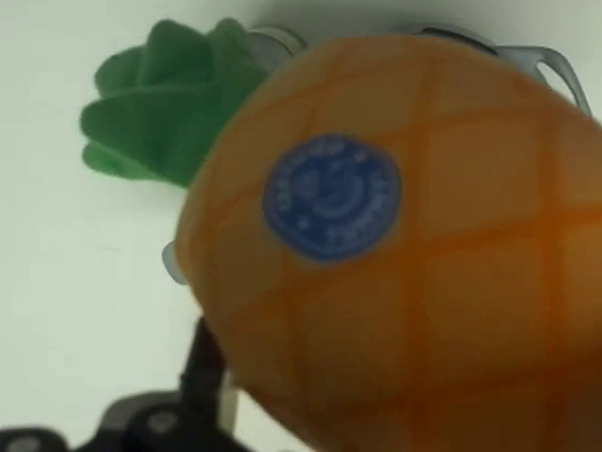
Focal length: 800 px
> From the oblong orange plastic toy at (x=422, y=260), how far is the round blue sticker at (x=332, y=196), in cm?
Approximately 1.8 centimetres.
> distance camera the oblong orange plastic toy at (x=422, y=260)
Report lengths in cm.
About 12.5 centimetres.
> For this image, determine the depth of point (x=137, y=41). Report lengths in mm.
420 millimetres from the camera.
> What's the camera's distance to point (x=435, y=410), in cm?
It's roughly 12.3 centimetres from the lens.
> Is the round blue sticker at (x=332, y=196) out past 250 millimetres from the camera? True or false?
false
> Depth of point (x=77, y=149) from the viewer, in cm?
The depth is 44.3 centimetres.
